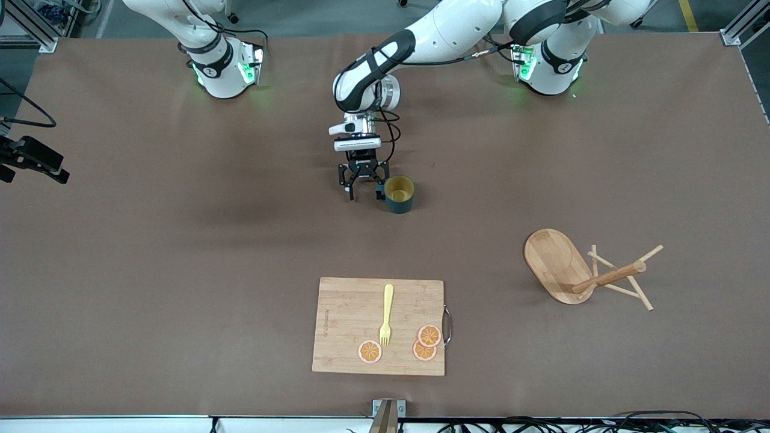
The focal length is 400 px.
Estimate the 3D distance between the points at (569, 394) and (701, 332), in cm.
38.4
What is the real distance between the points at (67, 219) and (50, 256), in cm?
11.0
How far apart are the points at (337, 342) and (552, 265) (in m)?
0.605
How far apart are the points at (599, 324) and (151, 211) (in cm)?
127.6
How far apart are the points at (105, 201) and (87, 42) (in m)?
0.634
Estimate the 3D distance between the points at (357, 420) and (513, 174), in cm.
79.4
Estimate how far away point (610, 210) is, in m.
1.135
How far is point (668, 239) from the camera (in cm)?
110.7
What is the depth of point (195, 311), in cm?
105.3
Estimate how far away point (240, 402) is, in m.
0.973
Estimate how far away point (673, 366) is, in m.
0.979
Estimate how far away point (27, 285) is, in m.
1.078
